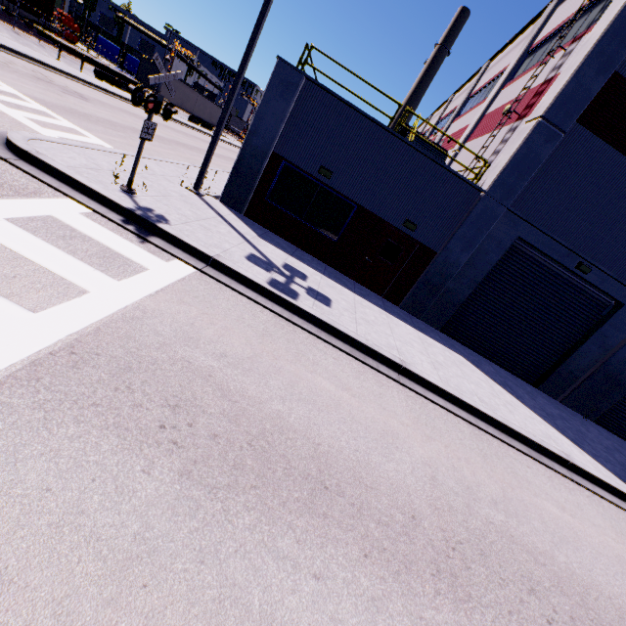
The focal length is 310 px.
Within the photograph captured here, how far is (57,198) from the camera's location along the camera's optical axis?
19.9 feet

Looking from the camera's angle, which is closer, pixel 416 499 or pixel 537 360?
pixel 416 499

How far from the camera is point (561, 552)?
16.3 feet

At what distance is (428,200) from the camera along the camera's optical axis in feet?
36.3

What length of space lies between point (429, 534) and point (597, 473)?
23.9 feet

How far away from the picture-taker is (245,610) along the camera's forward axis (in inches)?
91.8

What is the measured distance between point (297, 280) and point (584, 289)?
11.3 metres

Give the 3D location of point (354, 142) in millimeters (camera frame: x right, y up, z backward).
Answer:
(1415, 5811, -10656)

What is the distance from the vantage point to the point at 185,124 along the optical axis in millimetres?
33406

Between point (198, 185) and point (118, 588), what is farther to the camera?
point (198, 185)

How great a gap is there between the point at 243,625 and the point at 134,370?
103 inches

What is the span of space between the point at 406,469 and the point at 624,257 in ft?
40.5

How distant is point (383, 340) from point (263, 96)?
882 cm

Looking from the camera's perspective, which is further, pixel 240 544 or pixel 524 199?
pixel 524 199

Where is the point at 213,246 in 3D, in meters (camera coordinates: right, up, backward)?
(-2.36, 1.57, -7.44)

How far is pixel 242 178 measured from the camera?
1123cm

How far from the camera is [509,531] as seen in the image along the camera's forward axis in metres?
4.71

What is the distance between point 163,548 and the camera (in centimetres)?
239

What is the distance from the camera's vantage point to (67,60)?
90.3 feet

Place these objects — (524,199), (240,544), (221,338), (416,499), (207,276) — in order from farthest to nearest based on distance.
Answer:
(524,199) > (207,276) > (221,338) > (416,499) > (240,544)

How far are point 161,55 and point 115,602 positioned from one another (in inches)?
3933

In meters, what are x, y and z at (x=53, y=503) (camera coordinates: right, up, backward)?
(-1.89, -1.38, -2.28)

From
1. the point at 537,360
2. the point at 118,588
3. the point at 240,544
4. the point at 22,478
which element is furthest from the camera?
the point at 537,360
